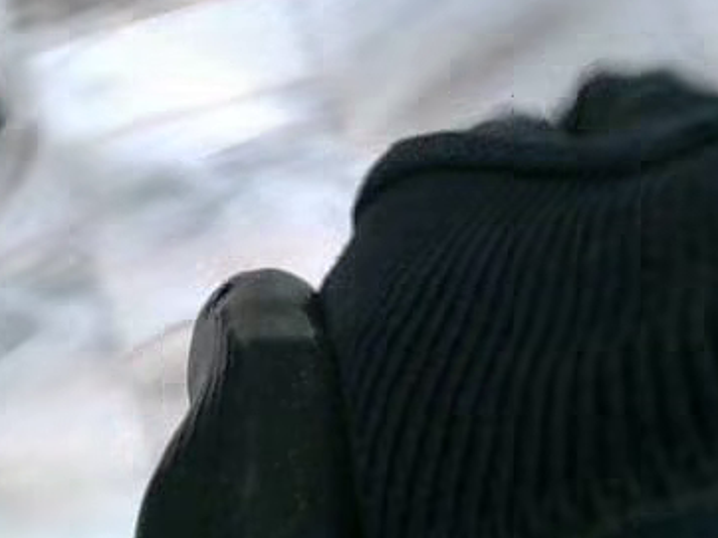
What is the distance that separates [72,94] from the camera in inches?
33.59

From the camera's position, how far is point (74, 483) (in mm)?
780

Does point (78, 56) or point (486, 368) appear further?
point (78, 56)

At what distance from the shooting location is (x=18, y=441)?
31.35 inches

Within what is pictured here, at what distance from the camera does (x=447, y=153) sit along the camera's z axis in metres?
0.084

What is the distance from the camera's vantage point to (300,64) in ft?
2.679

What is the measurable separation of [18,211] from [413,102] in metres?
0.437

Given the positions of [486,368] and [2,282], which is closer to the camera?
[486,368]

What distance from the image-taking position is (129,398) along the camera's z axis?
78.4 centimetres

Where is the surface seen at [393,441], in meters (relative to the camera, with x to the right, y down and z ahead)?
(0.002, 0.013, 0.062)

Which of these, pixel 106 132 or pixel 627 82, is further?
pixel 106 132

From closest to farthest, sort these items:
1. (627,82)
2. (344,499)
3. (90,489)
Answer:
(344,499), (627,82), (90,489)

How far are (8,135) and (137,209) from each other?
189 millimetres

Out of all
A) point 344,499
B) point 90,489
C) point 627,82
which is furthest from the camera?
point 90,489

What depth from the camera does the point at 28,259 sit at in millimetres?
829

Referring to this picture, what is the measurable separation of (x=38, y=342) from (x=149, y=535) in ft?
2.687

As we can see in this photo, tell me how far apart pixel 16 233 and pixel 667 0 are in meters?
0.707

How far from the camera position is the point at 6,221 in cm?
84.2

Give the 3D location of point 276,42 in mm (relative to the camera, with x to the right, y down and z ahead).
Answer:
(-86, -233, 823)

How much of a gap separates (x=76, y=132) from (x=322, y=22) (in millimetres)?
289

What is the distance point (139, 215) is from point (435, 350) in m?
0.787

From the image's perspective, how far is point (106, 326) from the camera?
0.801 meters

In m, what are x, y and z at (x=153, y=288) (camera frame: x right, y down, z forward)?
(-0.209, 0.021, 0.799)
